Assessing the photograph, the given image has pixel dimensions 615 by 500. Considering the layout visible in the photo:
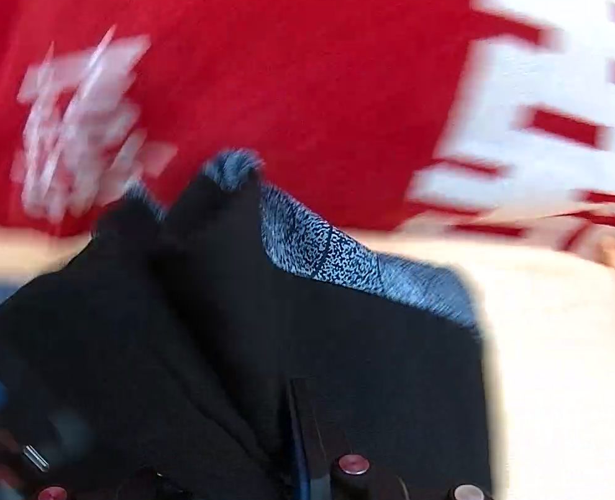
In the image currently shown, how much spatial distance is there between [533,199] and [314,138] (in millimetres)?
179

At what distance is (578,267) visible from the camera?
0.981ft

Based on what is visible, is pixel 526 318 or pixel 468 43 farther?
pixel 526 318

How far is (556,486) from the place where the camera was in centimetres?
18.0

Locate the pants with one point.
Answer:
(168, 320)

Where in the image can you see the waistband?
(366, 270)

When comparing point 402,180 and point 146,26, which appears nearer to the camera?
point 146,26

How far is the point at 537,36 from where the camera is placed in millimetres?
198

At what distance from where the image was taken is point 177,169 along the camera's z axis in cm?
27.4

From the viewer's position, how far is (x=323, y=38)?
8.46 inches

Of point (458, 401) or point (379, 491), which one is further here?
point (458, 401)

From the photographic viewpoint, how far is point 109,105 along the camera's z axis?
0.242m

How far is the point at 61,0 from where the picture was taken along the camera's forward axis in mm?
208

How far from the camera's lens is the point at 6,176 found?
295mm

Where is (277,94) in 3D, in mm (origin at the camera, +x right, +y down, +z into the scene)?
(-17, -102, 236)

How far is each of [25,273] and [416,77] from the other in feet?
1.292

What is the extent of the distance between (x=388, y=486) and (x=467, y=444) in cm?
16.2

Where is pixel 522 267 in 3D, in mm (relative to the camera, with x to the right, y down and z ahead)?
(188, 9, 296)

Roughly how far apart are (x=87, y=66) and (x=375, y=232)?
26.4 cm
